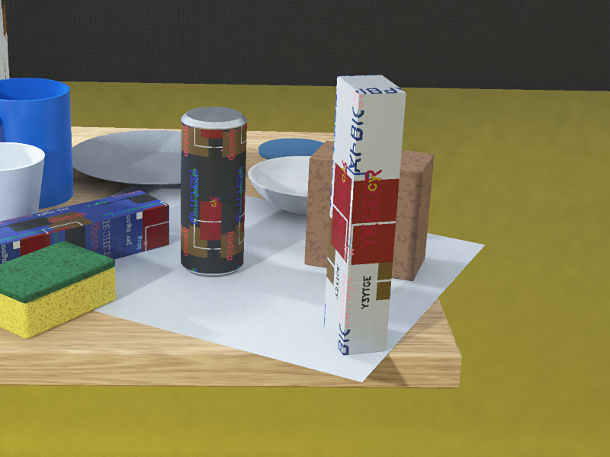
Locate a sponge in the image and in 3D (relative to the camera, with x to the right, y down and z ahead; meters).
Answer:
[53, 288], at (-0.184, 0.044, 0.820)

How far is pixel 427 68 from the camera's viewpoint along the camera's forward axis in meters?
4.177

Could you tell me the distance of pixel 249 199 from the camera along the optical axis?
111.0 centimetres

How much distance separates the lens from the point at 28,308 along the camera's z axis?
2.640 ft

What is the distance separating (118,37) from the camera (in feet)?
13.204

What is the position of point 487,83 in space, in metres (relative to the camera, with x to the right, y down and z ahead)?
(0.688, -0.548, 4.220)

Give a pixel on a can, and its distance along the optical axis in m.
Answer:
[213, 190], 0.898 m

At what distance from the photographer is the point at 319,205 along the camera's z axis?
0.940 meters

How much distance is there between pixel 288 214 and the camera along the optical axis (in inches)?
42.31

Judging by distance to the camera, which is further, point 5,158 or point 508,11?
point 508,11

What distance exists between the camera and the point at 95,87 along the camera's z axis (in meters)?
4.008

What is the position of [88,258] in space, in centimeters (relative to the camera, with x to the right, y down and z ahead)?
(-16.8, 2.3, 86.7)

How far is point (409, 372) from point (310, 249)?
17.4cm

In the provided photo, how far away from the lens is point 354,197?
767 mm

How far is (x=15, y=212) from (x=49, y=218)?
0.033m

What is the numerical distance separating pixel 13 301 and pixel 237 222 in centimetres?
19.9

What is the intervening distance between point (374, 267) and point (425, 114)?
311.5cm

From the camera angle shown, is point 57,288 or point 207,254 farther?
point 207,254

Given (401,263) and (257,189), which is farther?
(257,189)
